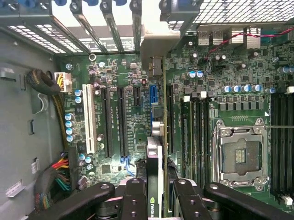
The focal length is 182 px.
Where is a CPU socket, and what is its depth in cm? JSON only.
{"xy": [241, 153], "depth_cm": 24.4}
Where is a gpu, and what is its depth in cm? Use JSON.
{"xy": [154, 165], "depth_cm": 13.2}
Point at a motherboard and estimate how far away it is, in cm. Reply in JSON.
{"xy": [124, 69], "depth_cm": 23.2}
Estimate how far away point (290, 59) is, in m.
0.241
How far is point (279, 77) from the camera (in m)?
0.240
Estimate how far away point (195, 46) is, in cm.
22.8
